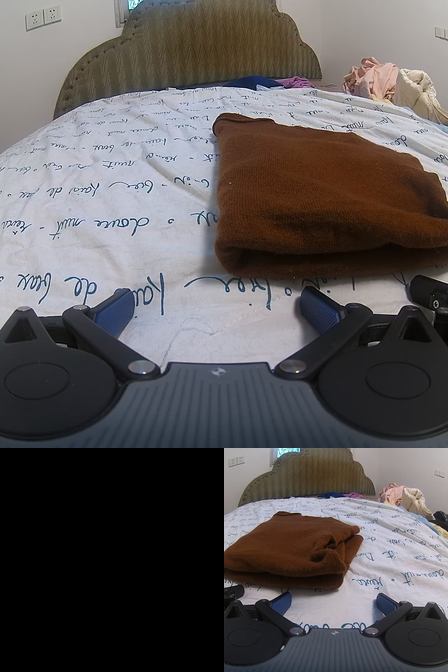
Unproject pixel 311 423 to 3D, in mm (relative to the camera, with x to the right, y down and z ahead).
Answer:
(19, 41, 39)

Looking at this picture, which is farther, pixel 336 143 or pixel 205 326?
pixel 336 143

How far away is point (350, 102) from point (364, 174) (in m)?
0.53

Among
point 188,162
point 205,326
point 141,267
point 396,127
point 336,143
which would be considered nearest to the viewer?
point 205,326

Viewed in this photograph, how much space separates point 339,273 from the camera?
149 mm

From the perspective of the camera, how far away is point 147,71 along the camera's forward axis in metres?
1.11

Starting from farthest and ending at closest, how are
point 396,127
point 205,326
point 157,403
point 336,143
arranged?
point 396,127, point 336,143, point 205,326, point 157,403

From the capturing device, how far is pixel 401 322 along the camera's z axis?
7.3cm

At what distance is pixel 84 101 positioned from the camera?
980 millimetres

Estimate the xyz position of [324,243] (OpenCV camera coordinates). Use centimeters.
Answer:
(5.8, 1.1, 14.0)

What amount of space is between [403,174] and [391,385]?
0.666 ft

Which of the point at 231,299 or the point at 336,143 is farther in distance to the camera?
the point at 336,143

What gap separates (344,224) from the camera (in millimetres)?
136

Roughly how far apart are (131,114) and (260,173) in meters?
0.43

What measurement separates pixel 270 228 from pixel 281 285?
0.04m

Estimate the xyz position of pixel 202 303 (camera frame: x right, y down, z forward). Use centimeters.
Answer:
(-1.2, 4.5, 14.1)

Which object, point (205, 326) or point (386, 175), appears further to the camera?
point (386, 175)

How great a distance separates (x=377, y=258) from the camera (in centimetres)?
14.6

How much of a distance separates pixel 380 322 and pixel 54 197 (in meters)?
0.30

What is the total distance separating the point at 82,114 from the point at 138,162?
382 millimetres

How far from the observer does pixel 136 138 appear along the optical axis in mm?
379

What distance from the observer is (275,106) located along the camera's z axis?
522 millimetres

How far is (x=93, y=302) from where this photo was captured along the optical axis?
0.14m
